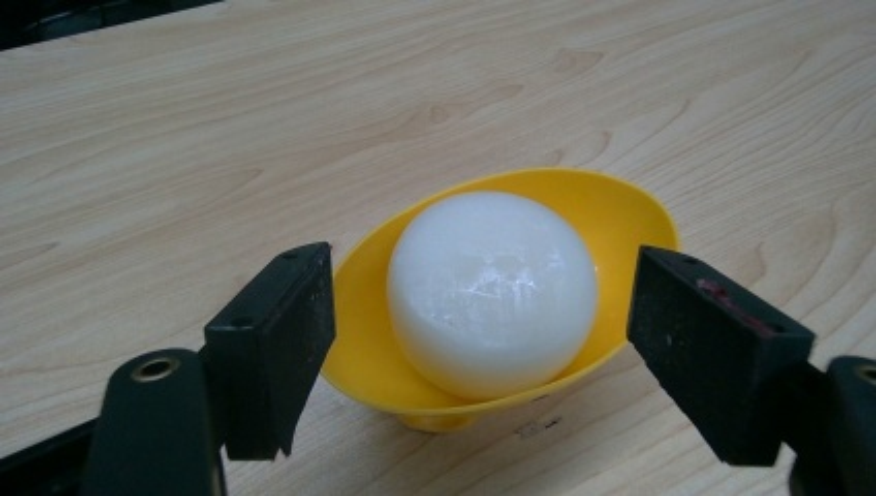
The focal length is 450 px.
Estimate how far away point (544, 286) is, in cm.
13.1
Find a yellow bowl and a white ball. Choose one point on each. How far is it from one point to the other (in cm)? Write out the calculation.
Yellow bowl: at (618, 218), depth ~ 16.8 cm
White ball: at (490, 284), depth ~ 13.0 cm
Offset across the image ~ 5.7 cm
Depth offset = 16.8 - 13.0 = 3.8 cm
Total distance = sqrt(offset across the image**2 + depth offset**2) = sqrt(5.7**2 + 3.8**2) = 6.9 cm
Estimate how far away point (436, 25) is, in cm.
31.6
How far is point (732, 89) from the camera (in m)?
0.28
